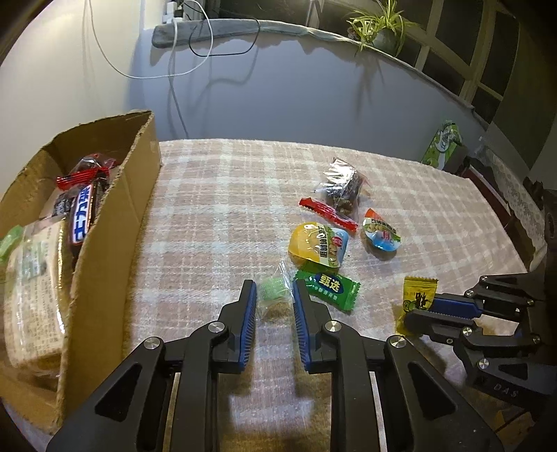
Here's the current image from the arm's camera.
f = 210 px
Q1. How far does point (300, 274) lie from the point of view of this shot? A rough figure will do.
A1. 15 cm

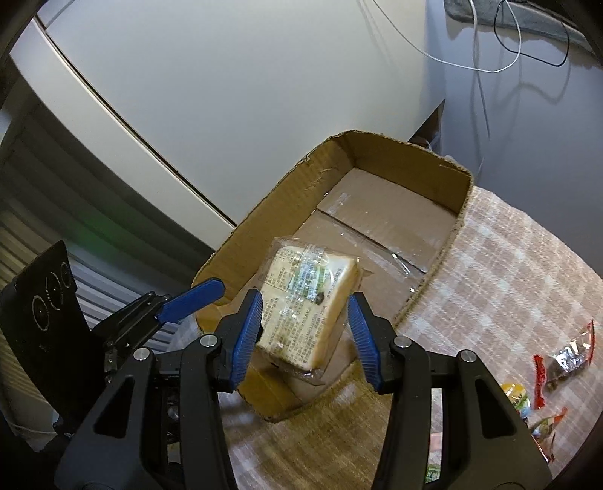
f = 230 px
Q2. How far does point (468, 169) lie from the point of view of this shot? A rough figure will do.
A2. 60 cm

